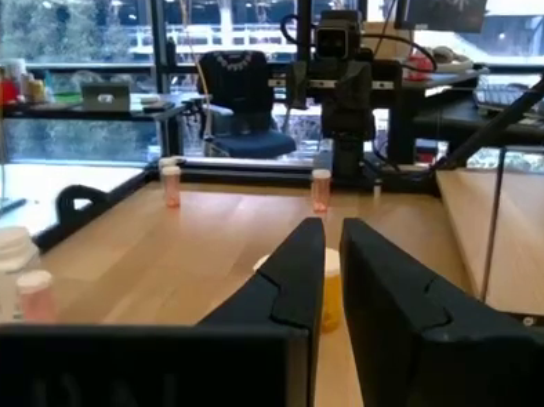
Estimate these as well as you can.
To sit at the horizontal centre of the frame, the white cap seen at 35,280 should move right.
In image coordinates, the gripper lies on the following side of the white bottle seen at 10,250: right.
